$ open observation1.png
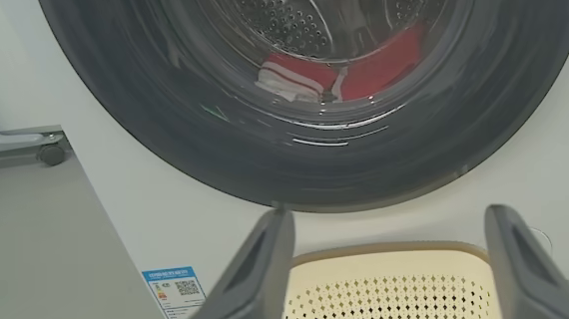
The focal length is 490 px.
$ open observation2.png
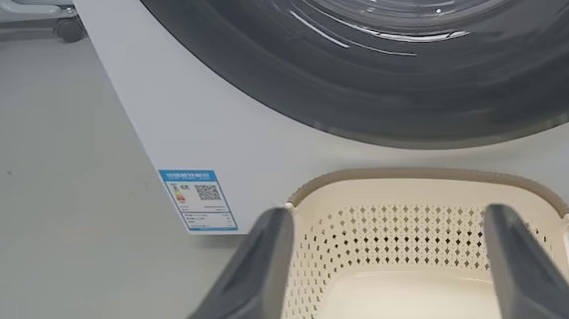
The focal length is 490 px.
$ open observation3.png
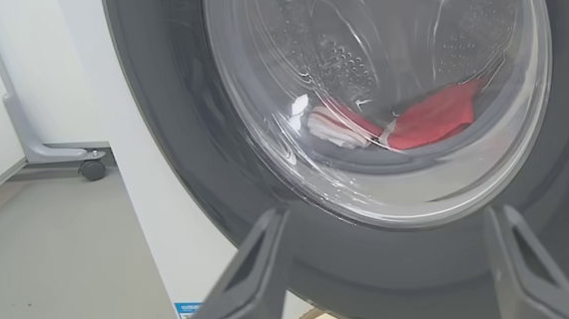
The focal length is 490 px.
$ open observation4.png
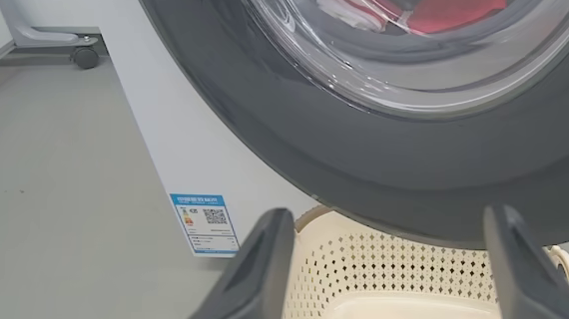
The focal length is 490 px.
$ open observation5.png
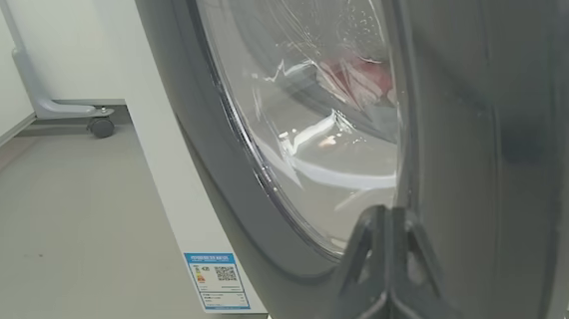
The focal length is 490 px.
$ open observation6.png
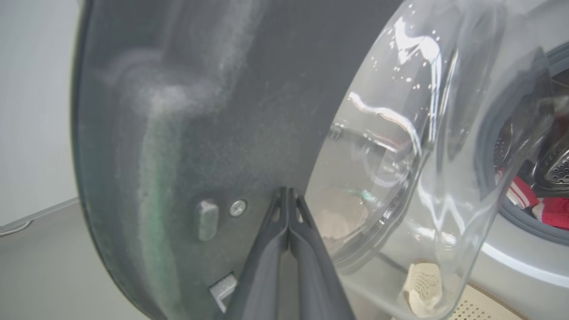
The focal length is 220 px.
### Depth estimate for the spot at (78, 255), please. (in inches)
22.4 inches

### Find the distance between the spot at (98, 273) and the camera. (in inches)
21.1 inches

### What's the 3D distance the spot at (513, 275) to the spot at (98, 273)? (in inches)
37.6 inches

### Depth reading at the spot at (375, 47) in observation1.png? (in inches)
21.7 inches

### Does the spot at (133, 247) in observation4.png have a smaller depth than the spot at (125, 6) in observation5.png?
No

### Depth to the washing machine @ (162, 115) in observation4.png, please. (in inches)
22.1 inches

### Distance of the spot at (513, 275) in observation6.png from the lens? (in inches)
16.5 inches

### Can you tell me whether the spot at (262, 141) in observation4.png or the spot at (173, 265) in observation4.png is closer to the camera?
The spot at (262, 141) in observation4.png

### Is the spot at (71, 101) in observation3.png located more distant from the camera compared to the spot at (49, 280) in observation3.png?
Yes

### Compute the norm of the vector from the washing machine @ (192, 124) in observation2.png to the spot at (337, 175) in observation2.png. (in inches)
6.4 inches

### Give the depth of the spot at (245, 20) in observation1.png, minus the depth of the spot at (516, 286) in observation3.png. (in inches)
19.2 inches

